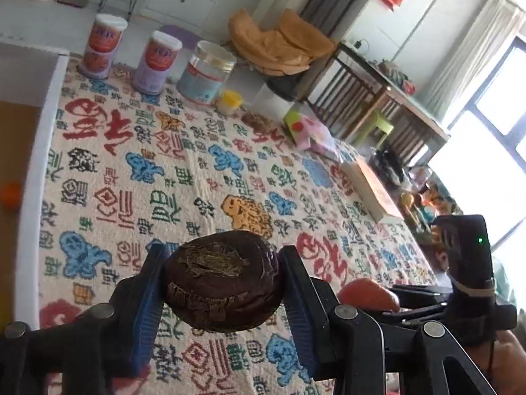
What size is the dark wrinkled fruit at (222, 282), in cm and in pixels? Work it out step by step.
Actual span ≈ 4.0 cm
Edges: (164, 295), (278, 271)
Apparent span = √((278 - 164)² + (295 - 271)²) = 116 px
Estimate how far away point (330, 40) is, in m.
2.32
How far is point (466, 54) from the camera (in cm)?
246.2
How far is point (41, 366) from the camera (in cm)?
6.0
